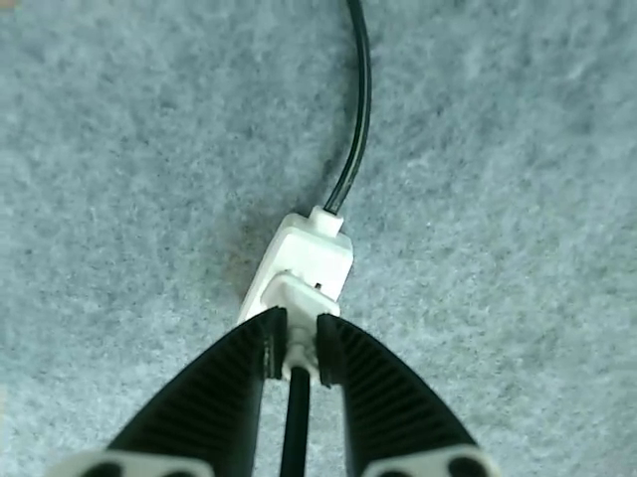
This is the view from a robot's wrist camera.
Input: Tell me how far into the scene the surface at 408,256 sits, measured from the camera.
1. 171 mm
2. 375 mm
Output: 1. 171 mm
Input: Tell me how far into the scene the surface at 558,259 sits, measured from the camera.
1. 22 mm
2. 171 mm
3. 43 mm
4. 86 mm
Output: 2. 171 mm
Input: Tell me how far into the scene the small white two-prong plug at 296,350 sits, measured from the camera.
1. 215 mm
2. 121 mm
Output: 2. 121 mm
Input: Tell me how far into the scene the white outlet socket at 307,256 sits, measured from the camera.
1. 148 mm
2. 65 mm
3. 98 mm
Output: 1. 148 mm
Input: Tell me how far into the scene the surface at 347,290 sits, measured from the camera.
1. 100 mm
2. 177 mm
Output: 2. 177 mm
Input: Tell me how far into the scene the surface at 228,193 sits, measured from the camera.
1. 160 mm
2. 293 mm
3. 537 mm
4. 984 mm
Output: 1. 160 mm
